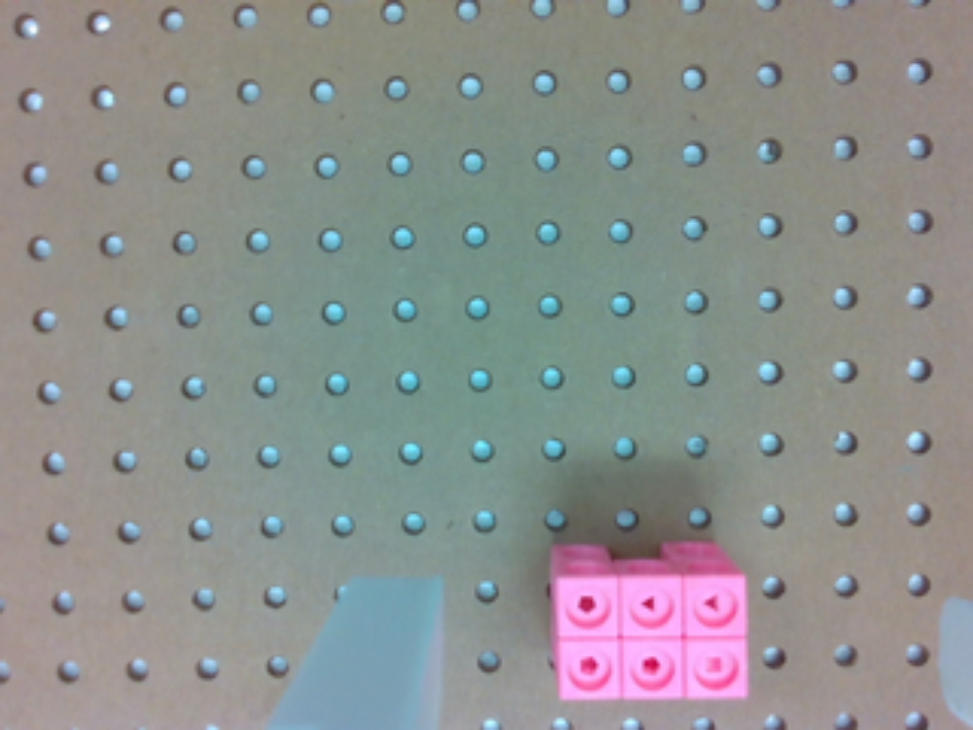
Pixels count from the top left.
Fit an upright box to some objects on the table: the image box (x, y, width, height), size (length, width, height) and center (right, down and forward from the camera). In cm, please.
1. pink toy block: [663, 541, 85, 98], [2.2, 2.1, 3.9], [7.1, 7.2, 31.1] cm
2. pink toy block: [550, 544, 67, 95], [2.1, 2.0, 3.9], [3.1, 7.3, 31.2] cm

